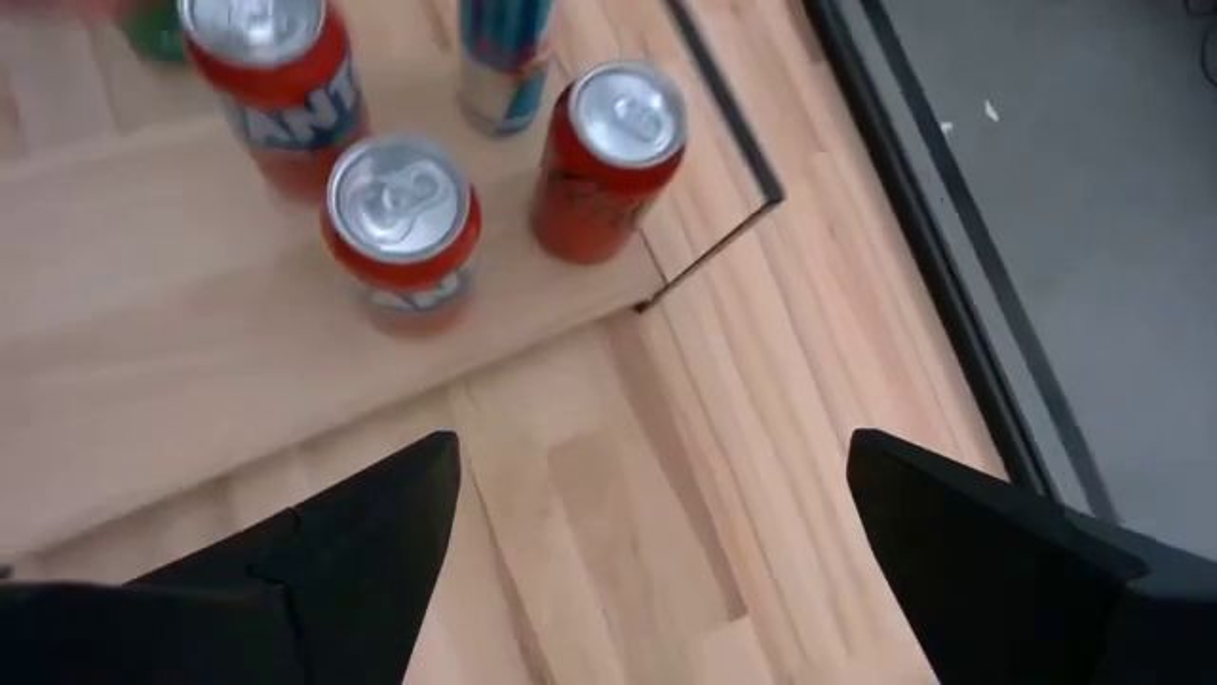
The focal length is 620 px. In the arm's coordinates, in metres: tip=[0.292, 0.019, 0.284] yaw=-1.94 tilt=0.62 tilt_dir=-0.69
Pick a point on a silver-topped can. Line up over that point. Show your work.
Silver-topped can: pixel (404, 210)
Going straight down, the gripper lands at: (518, 475)
Error right in the image: about -0.064 m
Error up in the image: about 0.101 m
Image right, in the arm's axes = (cos(yaw), sin(yaw)) = (cos(-1.94), sin(-1.94)) = (-0.361, -0.933)
Image up, in the arm's axes = (-sin(yaw), cos(yaw)) = (0.933, -0.361)
Move = error right * image right + error up * image up = -0.064 * (-0.361, -0.933) + 0.101 * (0.933, -0.361) = (0.117, 0.023) m
Goal = tip + move = (0.292, 0.019) + (0.117, 0.023) = (0.409, 0.042) m
Length of the move = sqrt(0.117^2 + 0.023^2) = 0.119 m
Lined up already (within 0.02 m)? 0.119 >= 0.02, so no
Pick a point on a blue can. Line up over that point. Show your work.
Blue can: pixel (504, 65)
Going straight down, the gripper lands at: (518, 475)
Error right in the image: about -0.025 m
Error up in the image: about 0.211 m
Image right, in the arm's axes = (cos(yaw), sin(yaw)) = (cos(-1.94), sin(-1.94)) = (-0.361, -0.933)
Image up, in the arm's axes = (-sin(yaw), cos(yaw)) = (0.933, -0.361)
Move = error right * image right + error up * image up = -0.025 * (-0.361, -0.933) + 0.211 * (0.933, -0.361) = (0.206, -0.053) m
Goal = tip + move = (0.292, 0.019) + (0.206, -0.053) = (0.498, -0.034) m
Length of the move = sqrt(0.206^2 + (-0.053)^2) = 0.213 m
Lined up already (within 0.02 m)? 0.213 >= 0.02, so no
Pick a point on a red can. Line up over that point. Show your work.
Red can: pixel (618, 126)
Going straight down, the gripper lands at: (518, 475)
Error right in the image: about 0.025 m
Error up in the image: about 0.150 m
Image right, in the arm's axes = (cos(yaw), sin(yaw)) = (cos(-1.94), sin(-1.94)) = (-0.361, -0.933)
Image up, in the arm's axes = (-sin(yaw), cos(yaw)) = (0.933, -0.361)
Move = error right * image right + error up * image up = 0.025 * (-0.361, -0.933) + 0.150 * (0.933, -0.361) = (0.131, -0.077) m
Goal = tip + move = (0.292, 0.019) + (0.131, -0.077) = (0.423, -0.058) m
Length of the move = sqrt(0.131^2 + (-0.077)^2) = 0.152 m
Lined up already (within 0.02 m)? 0.152 >= 0.02, so no
